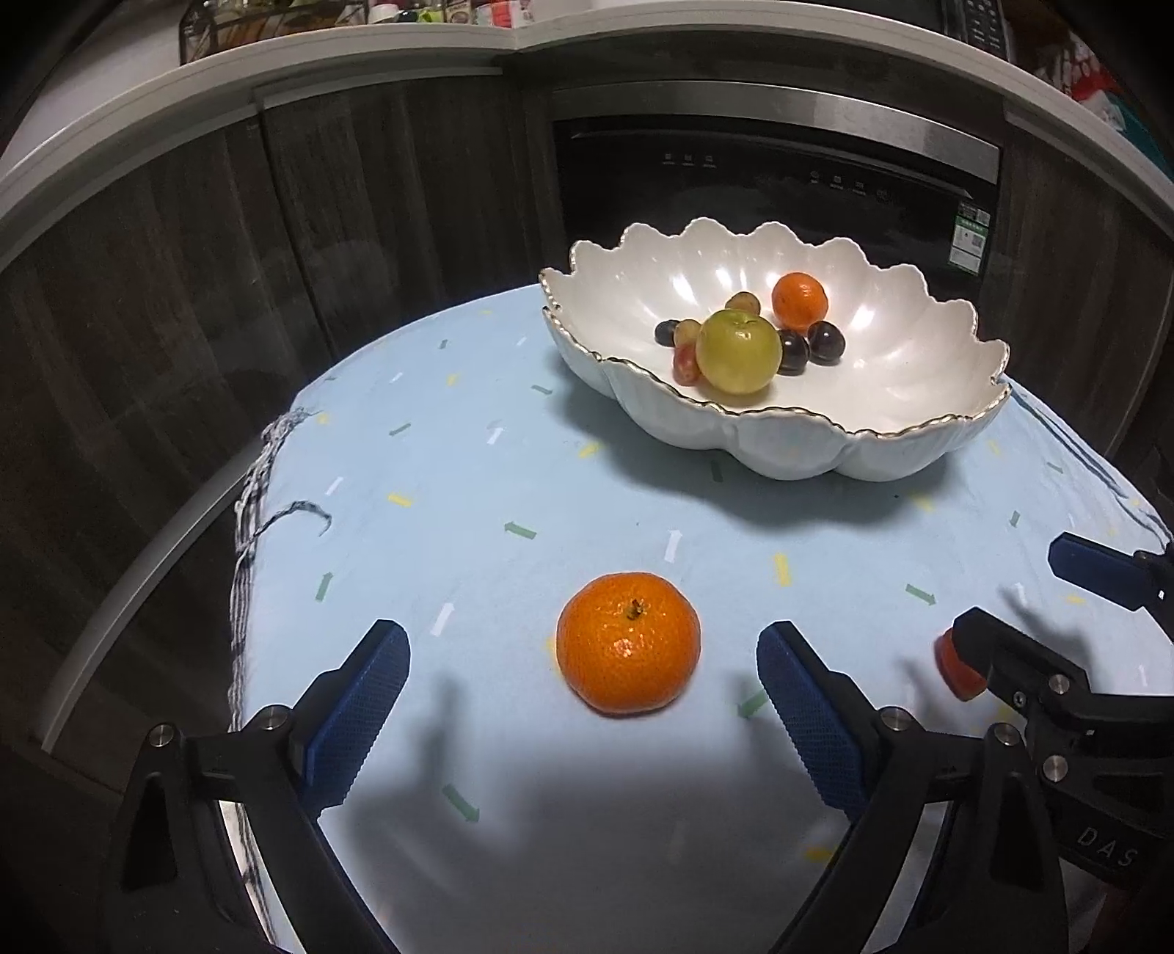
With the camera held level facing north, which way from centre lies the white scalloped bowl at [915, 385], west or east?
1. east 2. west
1

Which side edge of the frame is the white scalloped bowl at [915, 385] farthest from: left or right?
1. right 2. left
2

